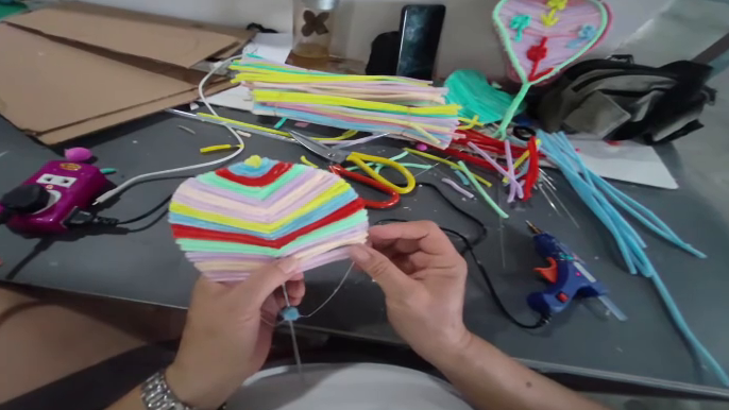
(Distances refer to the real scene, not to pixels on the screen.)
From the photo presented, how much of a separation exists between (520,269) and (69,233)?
0.488m

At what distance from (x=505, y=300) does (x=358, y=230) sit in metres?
0.226

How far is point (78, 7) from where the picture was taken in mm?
569

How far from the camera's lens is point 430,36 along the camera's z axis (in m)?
0.569

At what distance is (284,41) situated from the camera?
0.591 metres

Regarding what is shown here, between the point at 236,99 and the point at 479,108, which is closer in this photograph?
the point at 236,99

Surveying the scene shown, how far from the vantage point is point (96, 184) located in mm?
361

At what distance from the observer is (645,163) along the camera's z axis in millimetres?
605

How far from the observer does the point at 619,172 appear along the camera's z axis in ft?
1.902

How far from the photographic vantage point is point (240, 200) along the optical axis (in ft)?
0.799

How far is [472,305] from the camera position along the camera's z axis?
1.231 feet

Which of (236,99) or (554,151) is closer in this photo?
(236,99)

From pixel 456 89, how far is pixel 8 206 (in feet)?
2.024

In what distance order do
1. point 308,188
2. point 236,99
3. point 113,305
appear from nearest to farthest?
point 308,188
point 113,305
point 236,99

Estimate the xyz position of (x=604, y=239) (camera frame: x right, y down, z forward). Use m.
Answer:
(0.312, 0.059, 0.482)

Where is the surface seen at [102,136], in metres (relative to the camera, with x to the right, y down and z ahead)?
(-0.345, -0.119, 0.424)

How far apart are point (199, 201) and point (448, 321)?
0.690 feet

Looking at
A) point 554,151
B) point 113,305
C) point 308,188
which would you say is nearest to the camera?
point 308,188

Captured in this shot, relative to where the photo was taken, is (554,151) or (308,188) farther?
(554,151)

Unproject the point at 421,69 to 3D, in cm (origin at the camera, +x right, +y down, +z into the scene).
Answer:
(9.8, -31.6, 60.3)

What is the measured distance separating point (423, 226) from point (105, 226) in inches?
12.69

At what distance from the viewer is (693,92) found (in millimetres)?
547

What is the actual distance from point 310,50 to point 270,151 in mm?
279
